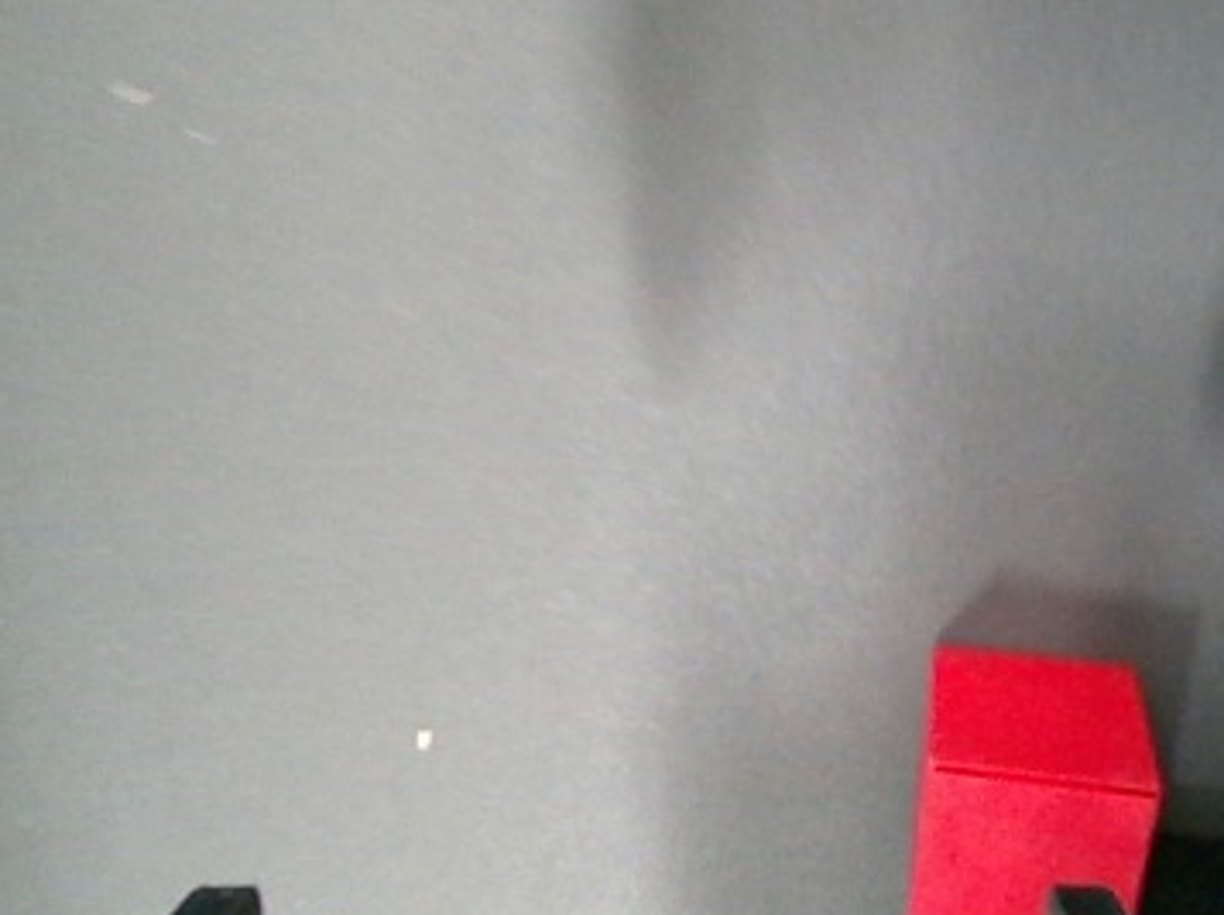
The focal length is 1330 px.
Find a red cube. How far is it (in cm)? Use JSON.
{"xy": [1037, 772], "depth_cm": 19.2}
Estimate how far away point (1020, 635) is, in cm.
22.5
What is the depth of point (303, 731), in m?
0.26
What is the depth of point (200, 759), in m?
0.27
